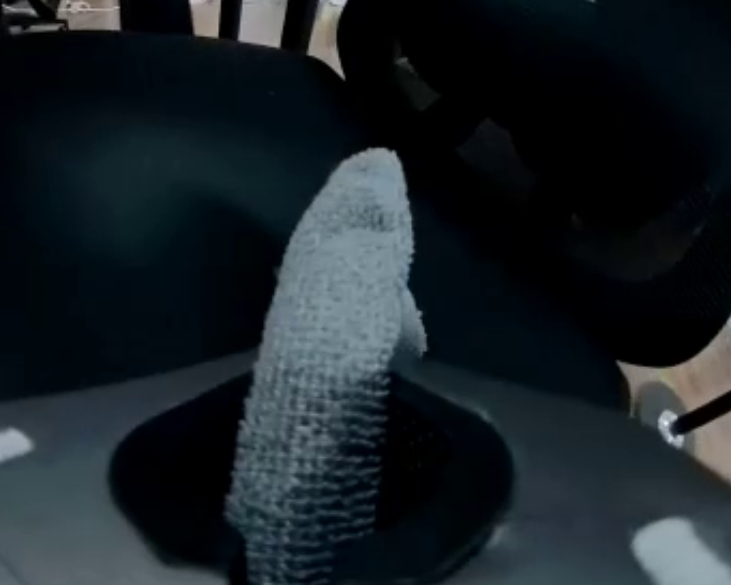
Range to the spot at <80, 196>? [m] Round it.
~0.12 m
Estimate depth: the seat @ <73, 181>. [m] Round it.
~0.12 m
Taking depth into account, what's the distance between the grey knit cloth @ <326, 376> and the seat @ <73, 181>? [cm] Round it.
~17 cm
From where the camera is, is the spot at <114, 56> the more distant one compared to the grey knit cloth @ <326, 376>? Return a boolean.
true
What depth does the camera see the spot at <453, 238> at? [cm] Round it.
~23 cm
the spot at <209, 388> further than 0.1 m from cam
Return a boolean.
false
